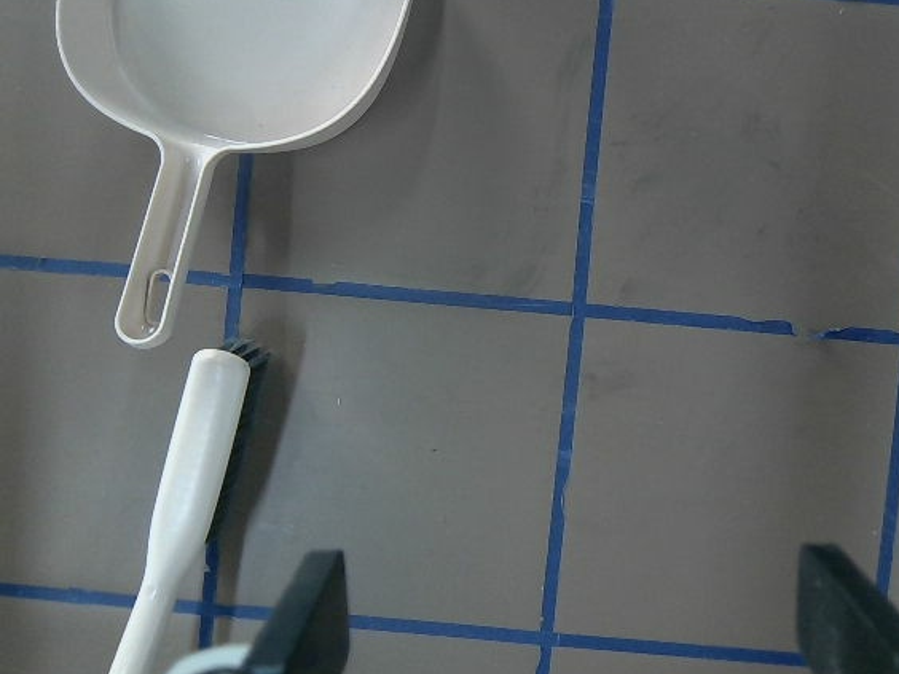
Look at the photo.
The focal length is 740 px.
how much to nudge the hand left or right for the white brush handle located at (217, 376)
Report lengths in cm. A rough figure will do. My estimate is 20 centimetres left.
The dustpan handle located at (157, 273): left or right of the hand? The dustpan handle located at (157, 273)? left.
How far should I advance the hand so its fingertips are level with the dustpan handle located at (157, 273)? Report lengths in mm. 306 millimetres forward.
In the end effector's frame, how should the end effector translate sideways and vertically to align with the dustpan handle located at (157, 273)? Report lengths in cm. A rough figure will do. It's 24 centimetres left and 4 centimetres up.
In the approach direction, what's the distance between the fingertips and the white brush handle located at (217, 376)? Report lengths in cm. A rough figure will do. Roughly 31 centimetres.
